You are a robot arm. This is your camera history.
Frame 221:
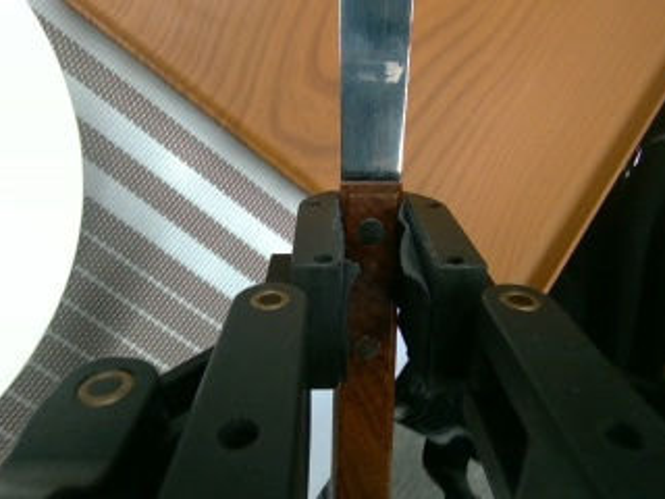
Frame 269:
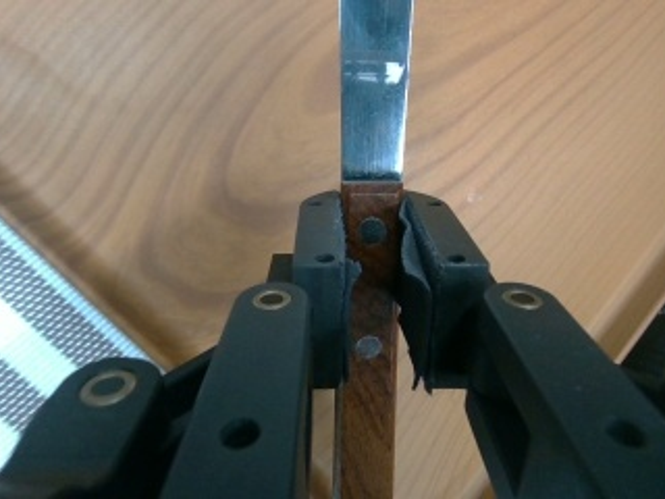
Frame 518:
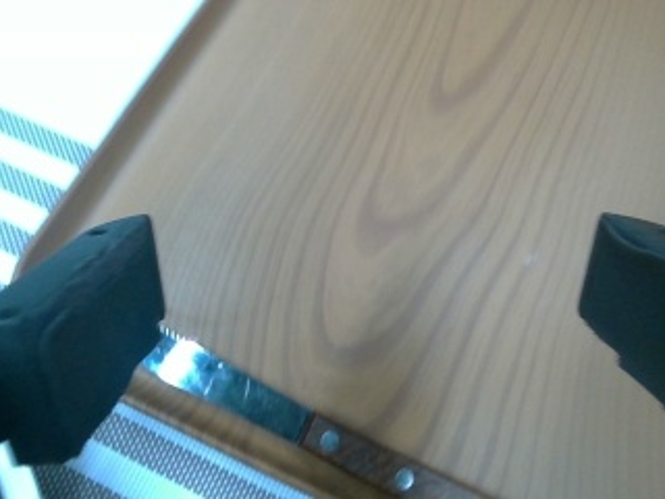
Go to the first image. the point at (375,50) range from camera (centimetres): 8.7
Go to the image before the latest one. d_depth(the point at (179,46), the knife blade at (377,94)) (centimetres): 4.8
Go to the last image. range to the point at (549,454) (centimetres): 16.0
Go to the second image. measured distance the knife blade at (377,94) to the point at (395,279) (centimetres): 3.9
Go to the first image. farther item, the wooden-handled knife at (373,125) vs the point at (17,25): point at (17,25)
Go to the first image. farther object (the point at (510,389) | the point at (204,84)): point at (204,84)
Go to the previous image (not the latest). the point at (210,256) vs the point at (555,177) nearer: point at (210,256)
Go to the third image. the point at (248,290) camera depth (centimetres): 18.1
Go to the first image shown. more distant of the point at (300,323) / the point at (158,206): point at (158,206)
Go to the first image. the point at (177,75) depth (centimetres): 18.4
